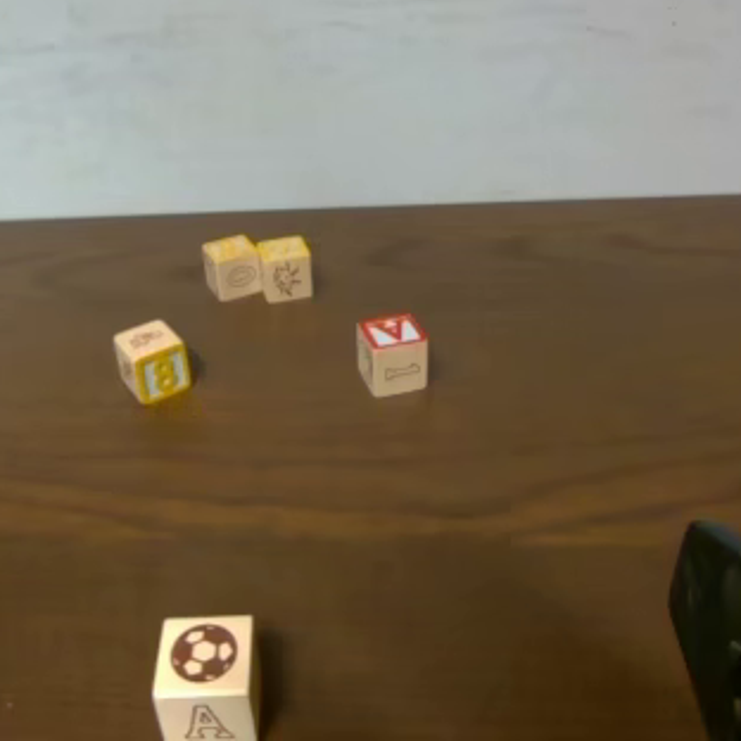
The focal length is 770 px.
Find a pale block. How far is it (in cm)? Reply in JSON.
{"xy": [390, 336], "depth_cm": 38.5}
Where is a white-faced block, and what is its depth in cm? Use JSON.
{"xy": [205, 692], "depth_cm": 23.2}
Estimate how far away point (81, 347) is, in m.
0.463
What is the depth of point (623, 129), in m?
0.546
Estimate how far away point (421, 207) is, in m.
0.595
